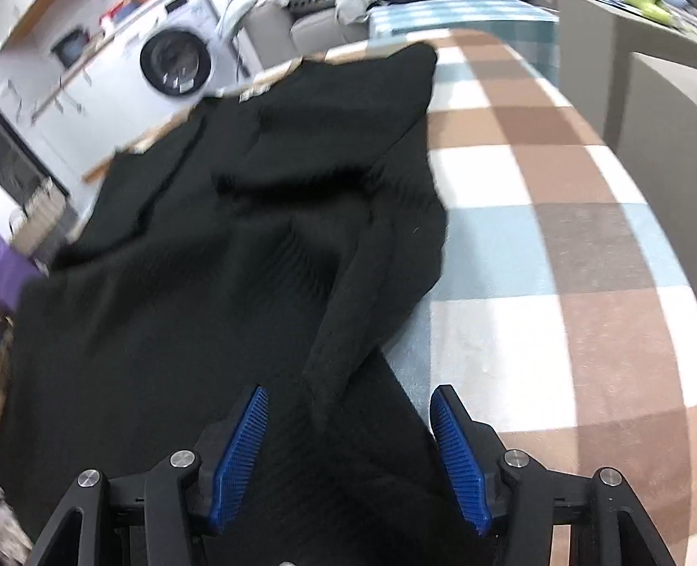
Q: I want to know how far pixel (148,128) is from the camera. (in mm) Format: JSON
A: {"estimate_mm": 1987}
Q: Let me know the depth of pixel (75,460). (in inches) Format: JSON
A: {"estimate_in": 6.4}
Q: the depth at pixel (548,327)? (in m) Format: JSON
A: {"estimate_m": 0.138}
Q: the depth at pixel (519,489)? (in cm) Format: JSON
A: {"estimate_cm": 6.0}
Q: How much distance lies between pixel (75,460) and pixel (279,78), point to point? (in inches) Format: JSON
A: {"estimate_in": 22.3}
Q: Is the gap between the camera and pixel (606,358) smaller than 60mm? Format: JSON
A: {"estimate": false}
